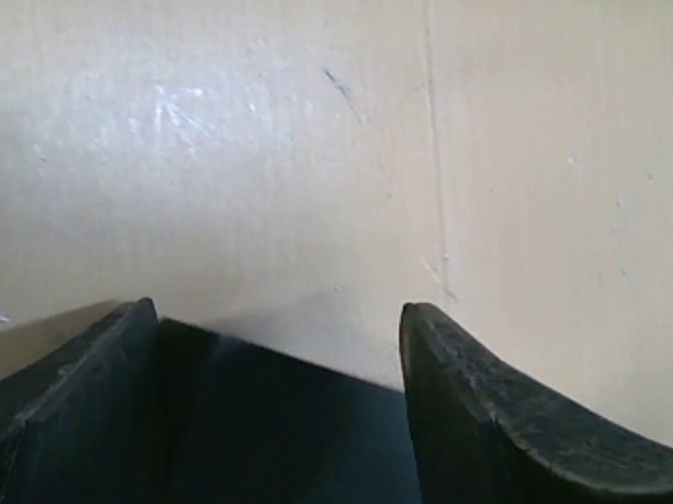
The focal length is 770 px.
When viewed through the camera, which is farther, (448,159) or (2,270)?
(448,159)

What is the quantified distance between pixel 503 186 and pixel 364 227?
0.050m

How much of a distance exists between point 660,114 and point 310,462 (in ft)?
0.585

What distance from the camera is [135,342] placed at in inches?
5.27

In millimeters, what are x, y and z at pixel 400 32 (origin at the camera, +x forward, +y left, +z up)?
(186, -15, 54)

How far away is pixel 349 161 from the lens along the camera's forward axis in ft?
0.588

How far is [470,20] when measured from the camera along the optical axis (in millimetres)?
200

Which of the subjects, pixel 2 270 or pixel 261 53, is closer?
pixel 2 270

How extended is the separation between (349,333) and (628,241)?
0.378 feet

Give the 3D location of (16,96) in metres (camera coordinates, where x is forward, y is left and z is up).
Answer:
(0.134, 0.057, 0.028)

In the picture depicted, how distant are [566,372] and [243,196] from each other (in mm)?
123

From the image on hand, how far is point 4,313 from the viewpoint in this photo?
135 millimetres

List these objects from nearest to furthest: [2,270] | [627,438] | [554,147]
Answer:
1. [627,438]
2. [2,270]
3. [554,147]

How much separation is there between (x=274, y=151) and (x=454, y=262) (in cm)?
6.2

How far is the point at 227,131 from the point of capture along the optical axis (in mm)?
160

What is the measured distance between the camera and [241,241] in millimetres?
163

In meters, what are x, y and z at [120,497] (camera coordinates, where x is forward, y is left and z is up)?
(0.124, 0.035, -0.040)

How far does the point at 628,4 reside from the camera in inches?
9.52

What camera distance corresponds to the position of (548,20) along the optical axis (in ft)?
0.718

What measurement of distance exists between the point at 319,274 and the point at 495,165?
0.065m

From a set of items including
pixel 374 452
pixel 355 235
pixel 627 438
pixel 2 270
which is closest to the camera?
pixel 627 438

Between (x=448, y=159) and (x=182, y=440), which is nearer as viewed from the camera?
(x=182, y=440)

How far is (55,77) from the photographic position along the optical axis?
0.138m
